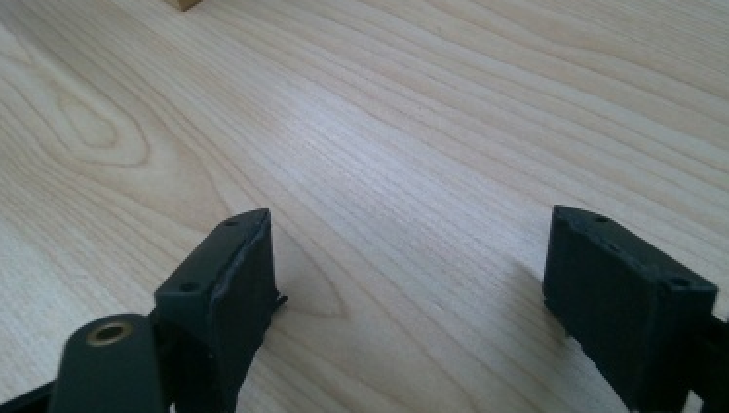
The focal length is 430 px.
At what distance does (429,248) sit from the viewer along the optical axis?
111mm

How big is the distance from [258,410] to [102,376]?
4.8 centimetres

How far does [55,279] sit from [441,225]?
10.0 centimetres

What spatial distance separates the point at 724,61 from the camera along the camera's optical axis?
0.142 m

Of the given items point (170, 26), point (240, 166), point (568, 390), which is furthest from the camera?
point (170, 26)

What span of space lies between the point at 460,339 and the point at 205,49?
5.07 inches

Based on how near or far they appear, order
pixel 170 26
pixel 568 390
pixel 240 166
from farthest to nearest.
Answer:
1. pixel 170 26
2. pixel 240 166
3. pixel 568 390

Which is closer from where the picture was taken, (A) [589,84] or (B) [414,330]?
(B) [414,330]

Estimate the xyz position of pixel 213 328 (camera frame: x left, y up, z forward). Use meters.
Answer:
(0.022, -0.017, 0.061)

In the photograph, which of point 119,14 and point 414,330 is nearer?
point 414,330

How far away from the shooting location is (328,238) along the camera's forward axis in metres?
0.113

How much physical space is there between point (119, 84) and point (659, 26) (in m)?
0.193

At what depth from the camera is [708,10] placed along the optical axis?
6.12 inches

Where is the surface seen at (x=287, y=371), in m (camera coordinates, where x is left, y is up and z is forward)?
(0.017, -0.037, 0.097)

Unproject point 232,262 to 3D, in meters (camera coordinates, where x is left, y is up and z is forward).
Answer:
(0.022, -0.009, 0.070)

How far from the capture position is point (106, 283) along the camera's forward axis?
4.26 inches

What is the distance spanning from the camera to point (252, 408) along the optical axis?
3.66 inches

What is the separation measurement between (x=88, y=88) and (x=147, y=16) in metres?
0.039

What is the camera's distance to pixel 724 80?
0.138 metres

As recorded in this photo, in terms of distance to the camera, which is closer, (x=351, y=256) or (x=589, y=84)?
(x=351, y=256)

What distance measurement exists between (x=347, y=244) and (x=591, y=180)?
72 millimetres

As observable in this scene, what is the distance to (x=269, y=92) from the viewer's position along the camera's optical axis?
140mm

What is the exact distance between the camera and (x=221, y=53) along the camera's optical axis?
0.150 meters
